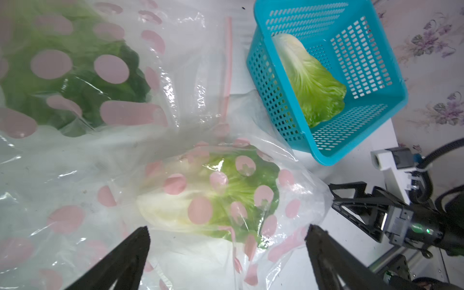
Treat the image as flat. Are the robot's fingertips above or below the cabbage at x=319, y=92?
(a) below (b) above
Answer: a
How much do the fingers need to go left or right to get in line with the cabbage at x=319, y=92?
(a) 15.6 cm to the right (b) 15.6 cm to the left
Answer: a
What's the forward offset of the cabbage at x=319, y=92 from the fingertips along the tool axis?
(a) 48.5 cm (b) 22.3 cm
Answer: b
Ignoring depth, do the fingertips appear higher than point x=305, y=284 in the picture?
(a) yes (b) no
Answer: a
